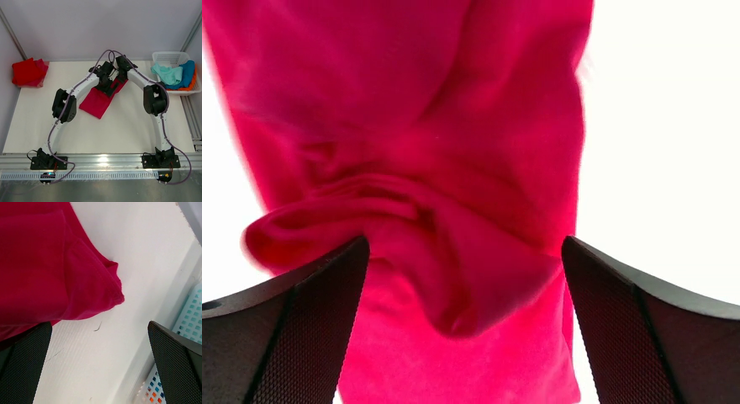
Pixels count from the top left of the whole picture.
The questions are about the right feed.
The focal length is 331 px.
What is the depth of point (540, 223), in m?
0.157
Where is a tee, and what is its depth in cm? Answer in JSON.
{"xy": [429, 168], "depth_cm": 14.9}
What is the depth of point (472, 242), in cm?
14.8
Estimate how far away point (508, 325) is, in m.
0.182
